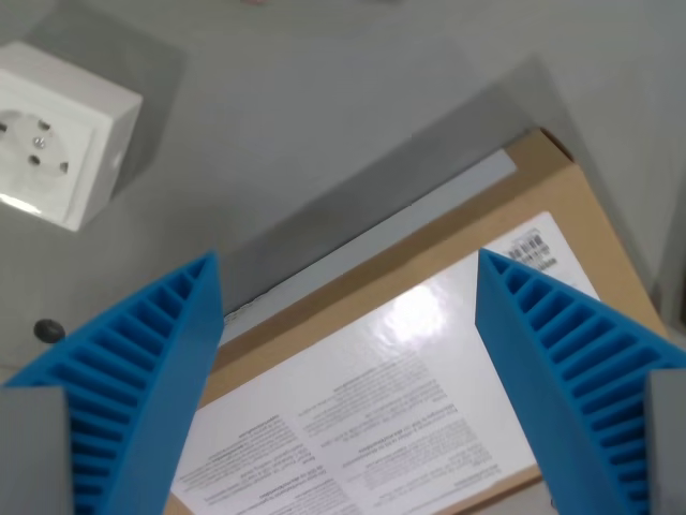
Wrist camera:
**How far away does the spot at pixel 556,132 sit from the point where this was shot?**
0.33 m

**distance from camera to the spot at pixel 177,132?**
0.33 m

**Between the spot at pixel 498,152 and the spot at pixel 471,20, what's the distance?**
0.06 m

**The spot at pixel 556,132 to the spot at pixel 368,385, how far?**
0.16 m

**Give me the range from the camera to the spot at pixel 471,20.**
0.31 m

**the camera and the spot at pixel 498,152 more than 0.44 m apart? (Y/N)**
N

